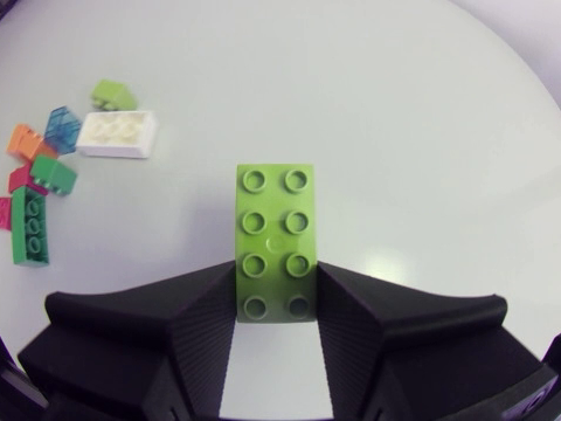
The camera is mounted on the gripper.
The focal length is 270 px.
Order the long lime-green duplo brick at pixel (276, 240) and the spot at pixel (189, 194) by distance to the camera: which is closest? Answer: long lime-green duplo brick at pixel (276, 240)
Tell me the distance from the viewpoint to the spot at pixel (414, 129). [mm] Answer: 211
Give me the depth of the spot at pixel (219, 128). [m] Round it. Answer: 0.20
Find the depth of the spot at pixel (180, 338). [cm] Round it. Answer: 5
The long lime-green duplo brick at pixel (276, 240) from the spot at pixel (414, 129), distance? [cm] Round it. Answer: 18
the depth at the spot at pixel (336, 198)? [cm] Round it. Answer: 19
